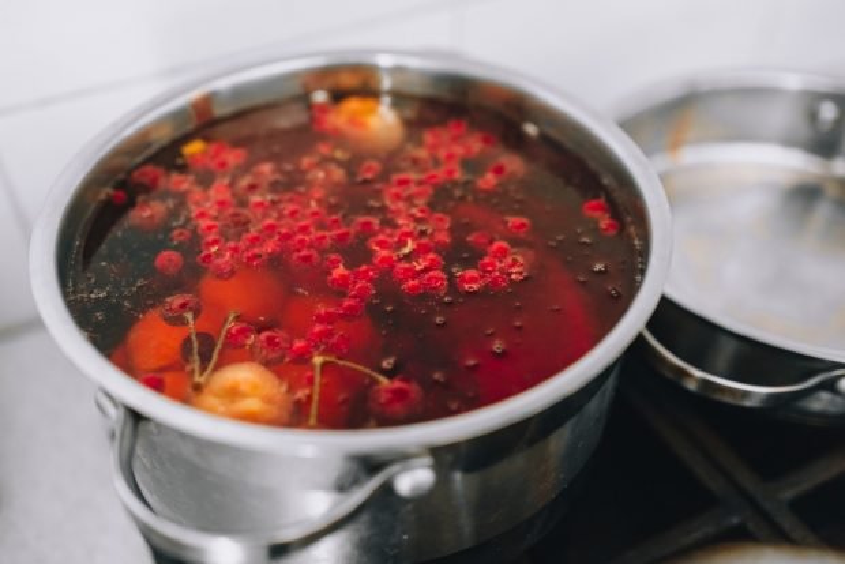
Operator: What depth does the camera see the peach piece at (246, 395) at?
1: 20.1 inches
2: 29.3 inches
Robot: 1
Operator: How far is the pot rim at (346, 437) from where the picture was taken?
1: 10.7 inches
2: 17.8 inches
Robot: 2
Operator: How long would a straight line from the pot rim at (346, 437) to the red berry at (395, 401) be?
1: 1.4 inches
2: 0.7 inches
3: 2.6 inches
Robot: 3
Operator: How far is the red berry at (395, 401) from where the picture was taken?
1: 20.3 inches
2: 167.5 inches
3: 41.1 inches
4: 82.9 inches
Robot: 1
